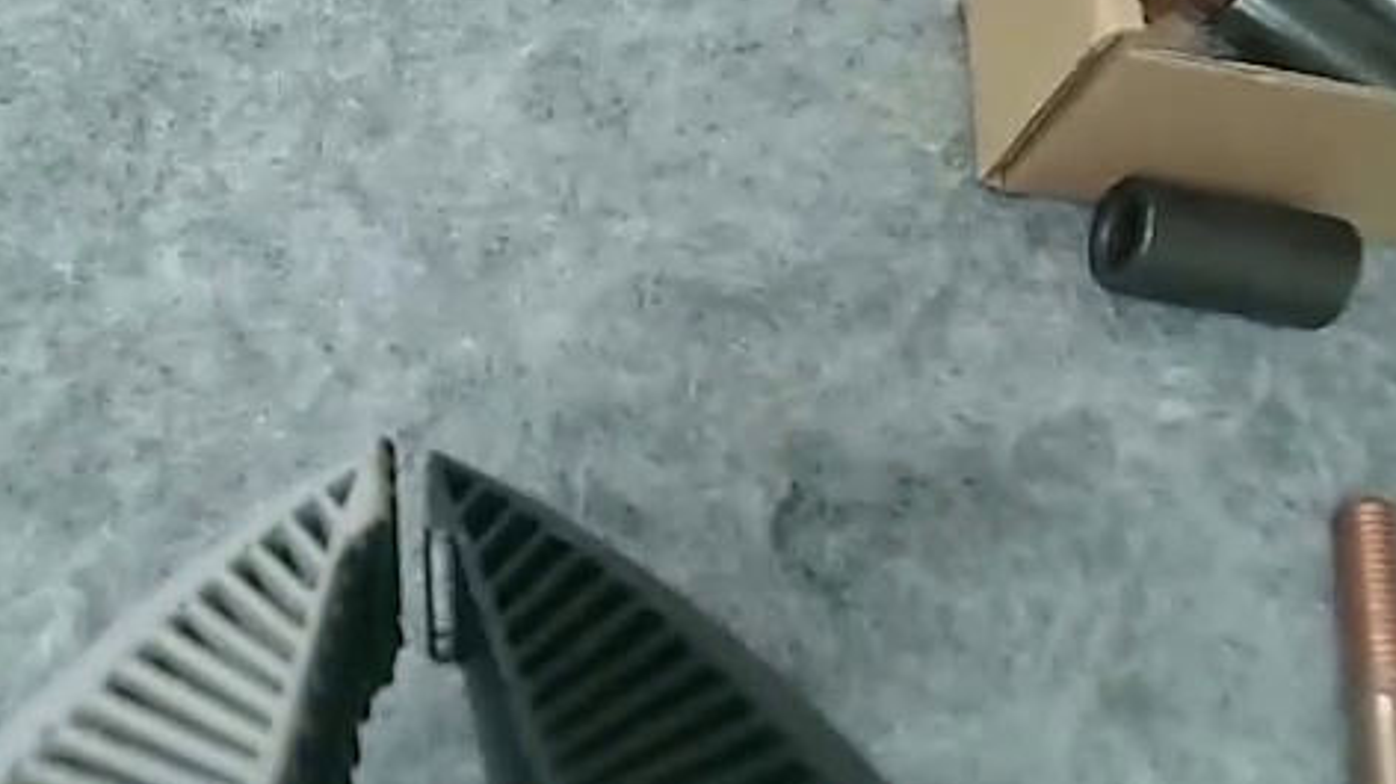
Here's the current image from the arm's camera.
the loose bolt range from camera	17 centimeters
sensor-to-loose sleeve distance	19 centimeters
